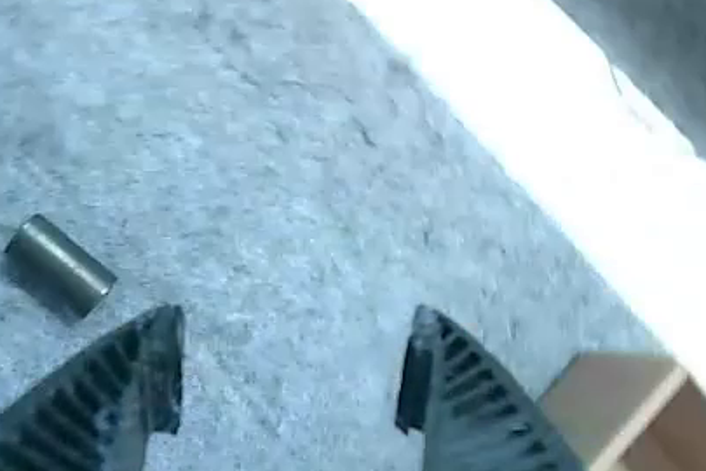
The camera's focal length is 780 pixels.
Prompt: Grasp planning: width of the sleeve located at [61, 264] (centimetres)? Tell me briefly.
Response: Best guess: 1.5cm.

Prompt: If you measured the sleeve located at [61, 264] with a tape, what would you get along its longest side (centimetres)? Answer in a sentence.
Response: I'd put the sleeve located at [61, 264] at 3.5cm.

